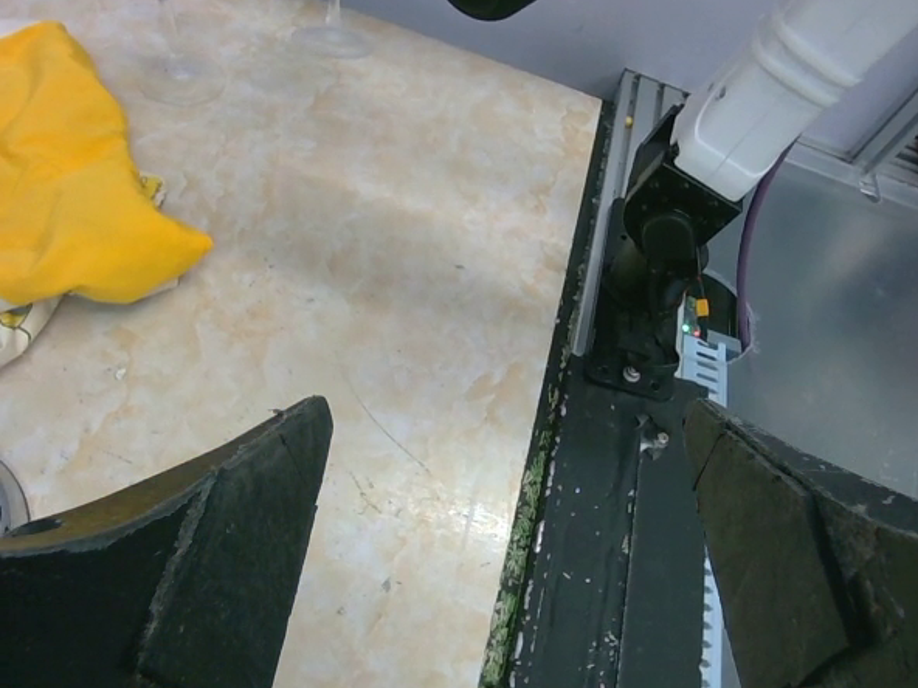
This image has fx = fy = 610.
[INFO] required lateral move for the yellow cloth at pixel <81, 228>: left
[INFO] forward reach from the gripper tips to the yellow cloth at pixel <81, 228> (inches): 7.7
